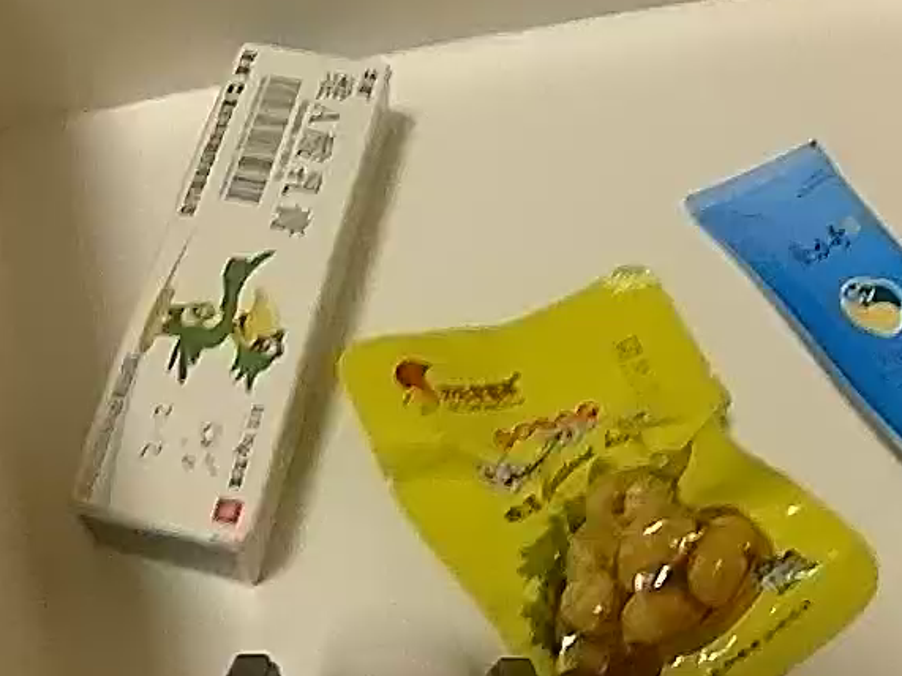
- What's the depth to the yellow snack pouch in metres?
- Approx. 0.255 m
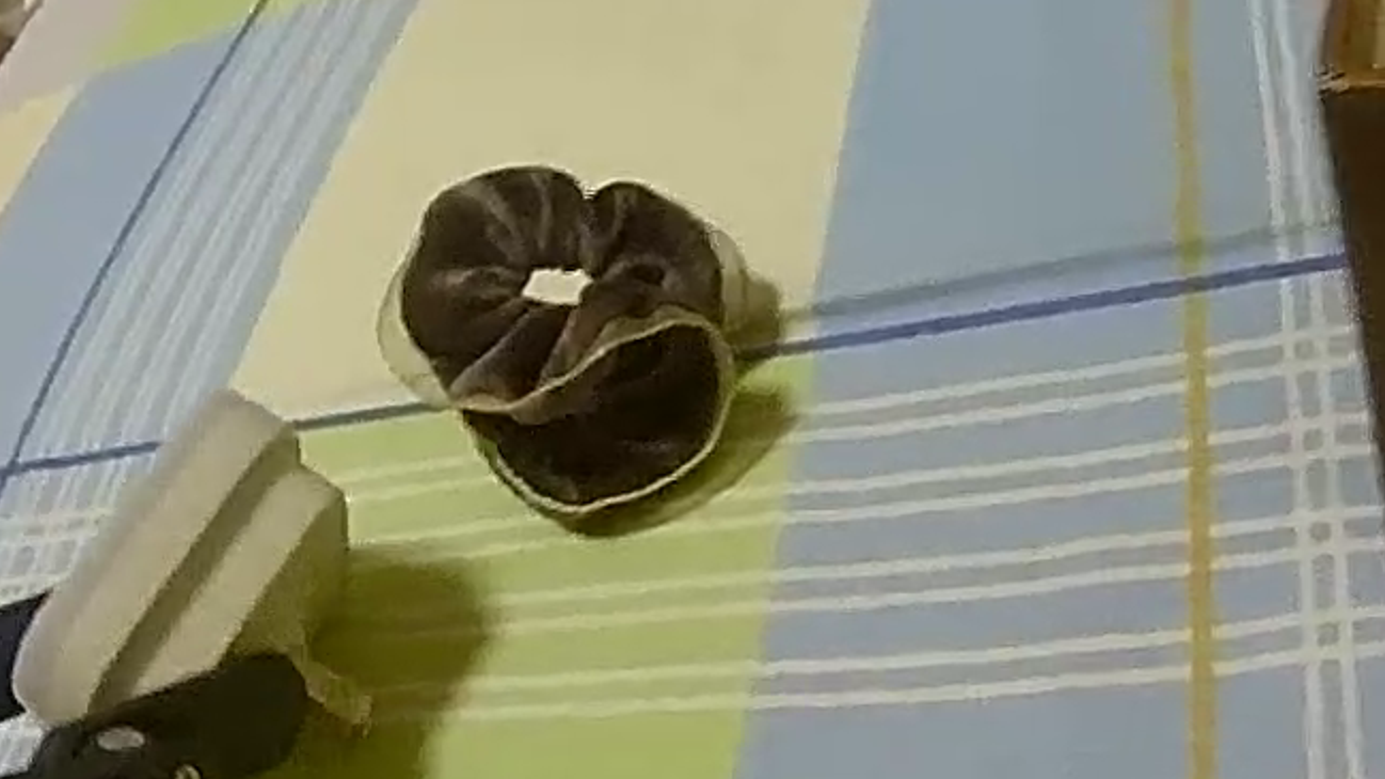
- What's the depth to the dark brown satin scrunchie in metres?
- Approx. 0.272 m
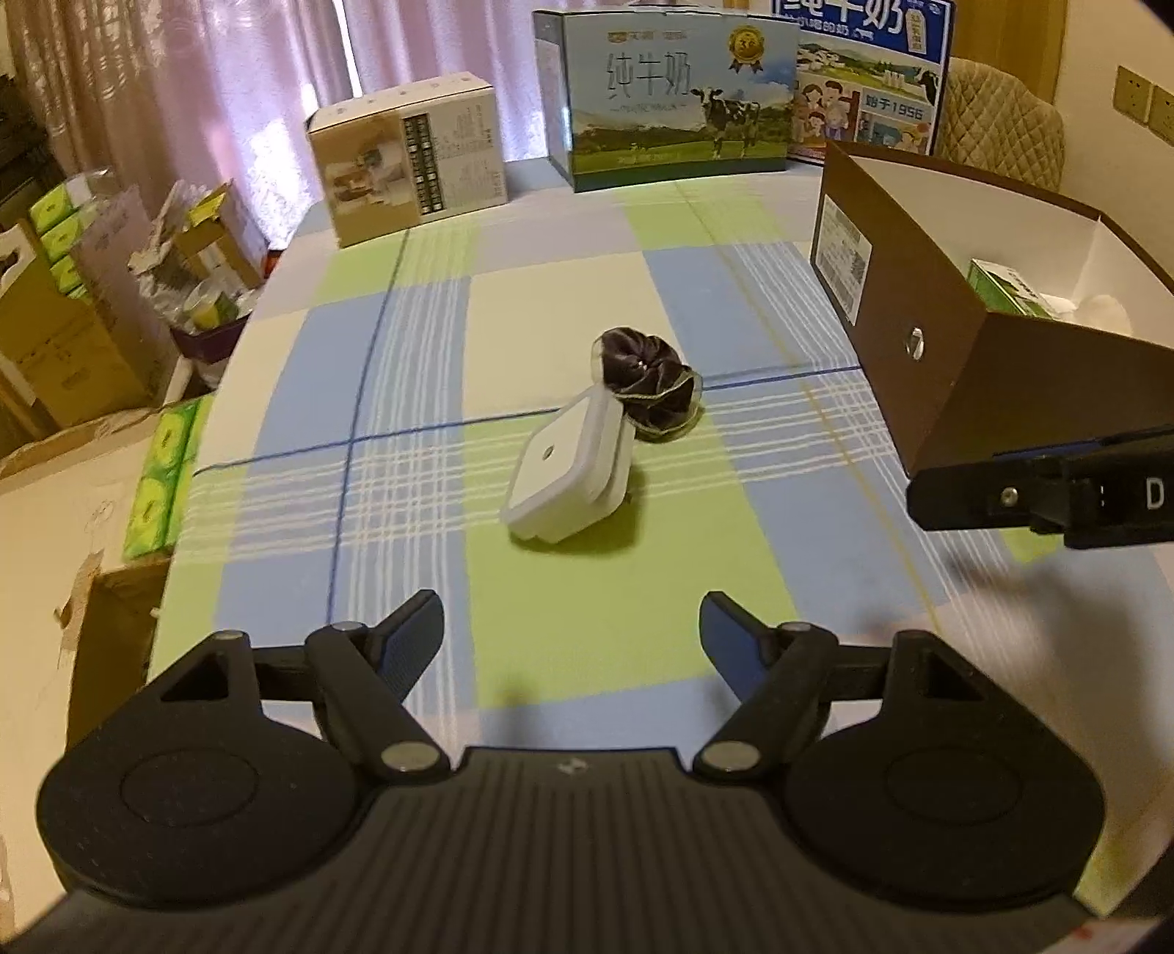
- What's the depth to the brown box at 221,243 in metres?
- Approx. 0.799 m
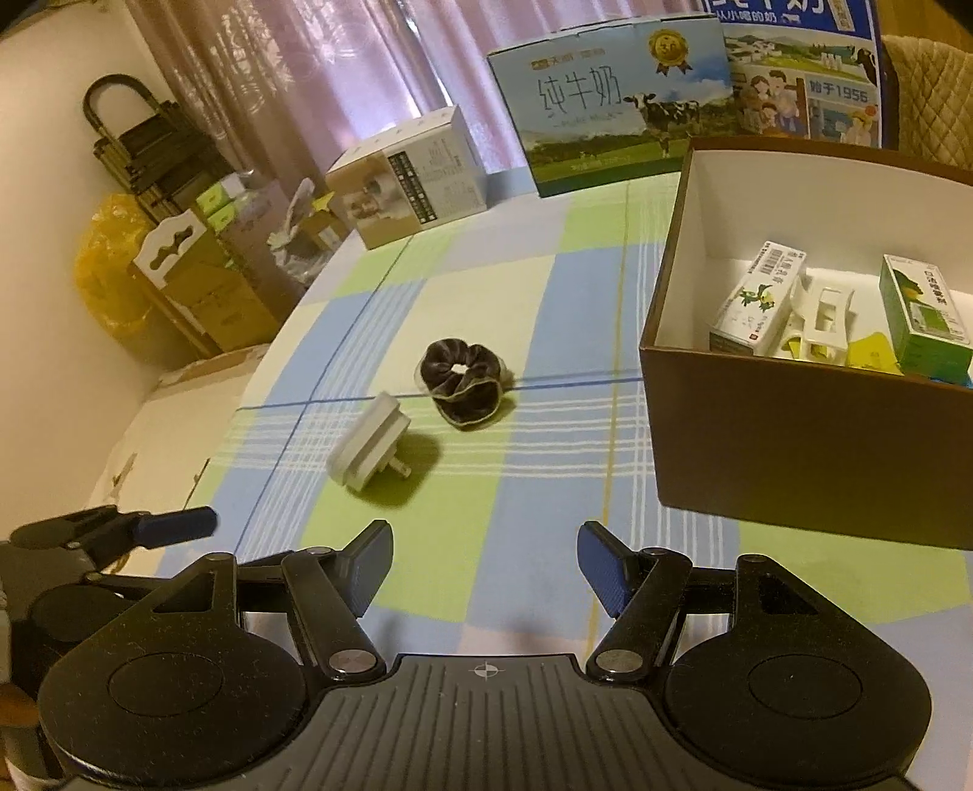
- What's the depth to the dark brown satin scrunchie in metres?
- Approx. 0.319 m
